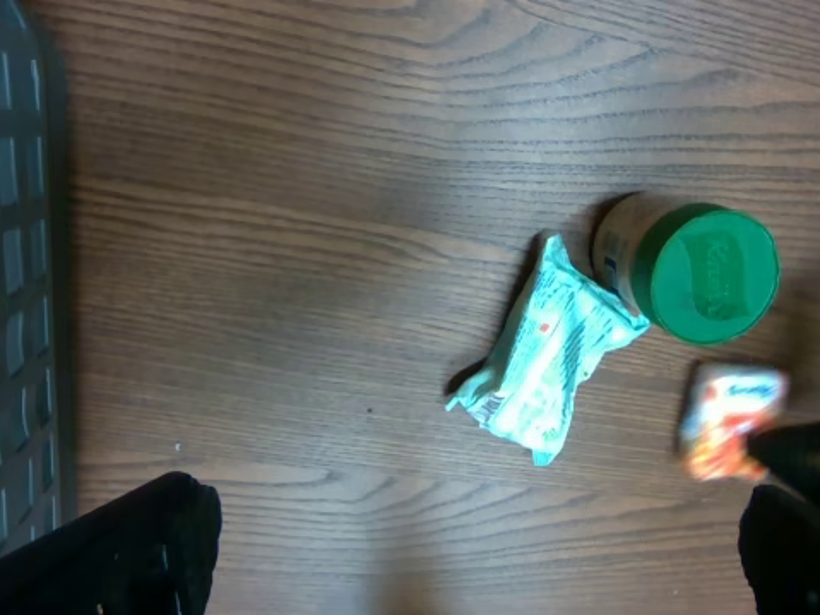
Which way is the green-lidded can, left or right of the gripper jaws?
That's right.
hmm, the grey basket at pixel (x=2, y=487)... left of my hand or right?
Easy: left.
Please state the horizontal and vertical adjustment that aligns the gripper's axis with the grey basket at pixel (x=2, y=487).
It's 201 millimetres to the left and 98 millimetres down in the gripper's frame.
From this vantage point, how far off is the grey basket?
Somewhere near 233 millimetres.
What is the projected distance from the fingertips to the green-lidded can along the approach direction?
About 168 millimetres.
